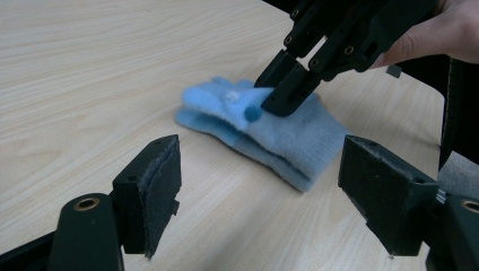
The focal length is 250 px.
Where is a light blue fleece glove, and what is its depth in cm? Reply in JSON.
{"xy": [293, 143], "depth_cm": 17.4}
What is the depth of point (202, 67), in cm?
27.0
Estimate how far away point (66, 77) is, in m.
0.208
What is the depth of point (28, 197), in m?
0.135
